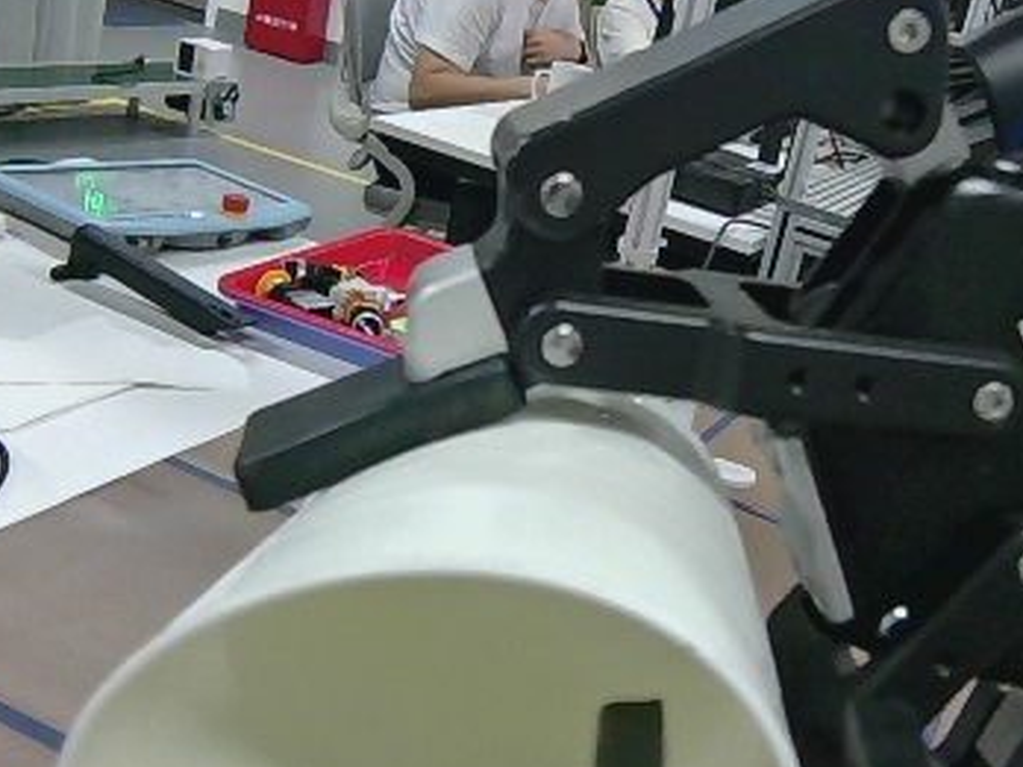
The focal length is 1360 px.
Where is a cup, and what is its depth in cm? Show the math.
Position in the image: (357, 730)
Edges: (102, 689), (778, 696)
Apparent size = √((778 − 102)² + (696 − 689)²) = 676 px
Physical size ≈ 7.4 cm
Distance = focal length × physical size ÷ apparent size = 1360 × 7.4 ÷ 676 = 14.9 cm
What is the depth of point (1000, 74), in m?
0.264
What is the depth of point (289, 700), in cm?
15.5
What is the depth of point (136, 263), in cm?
125.5
